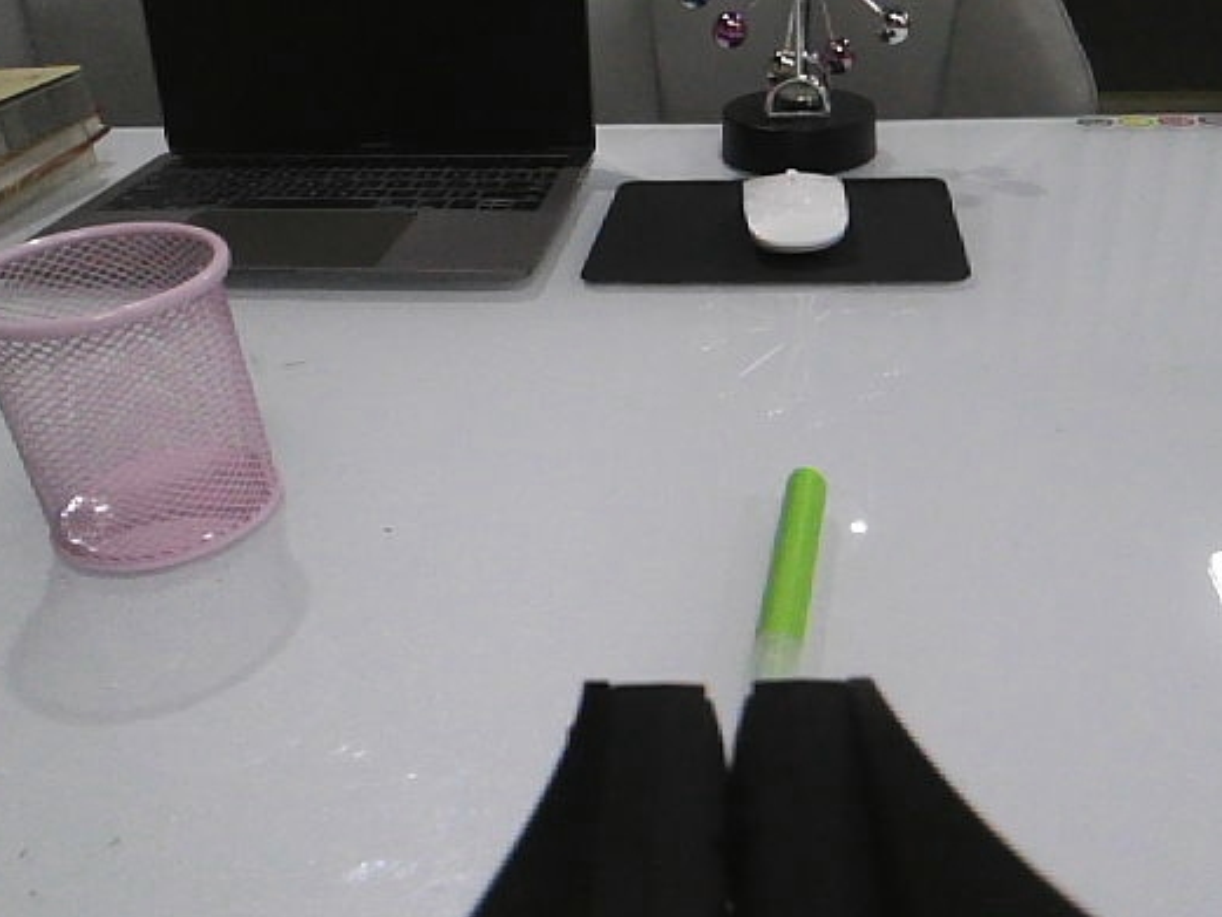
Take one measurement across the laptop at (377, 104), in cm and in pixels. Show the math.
Real size ≈ 29.5 cm
Edge pixels: (160, 104), (589, 104)
Size in pixels = 589 - 160 = 429 px
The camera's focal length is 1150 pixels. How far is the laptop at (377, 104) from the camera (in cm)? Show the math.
Distance = focal length * real size / size in pixels = 1150 * 29.5 / 429 = 79.1 cm
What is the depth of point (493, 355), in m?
0.55
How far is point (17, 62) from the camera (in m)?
1.10
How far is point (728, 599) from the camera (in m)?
0.39
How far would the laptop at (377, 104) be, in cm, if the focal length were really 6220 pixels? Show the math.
Distance = focal length * real size / size in pixels = 6220 * 29.5 / 429 = 427.7 cm
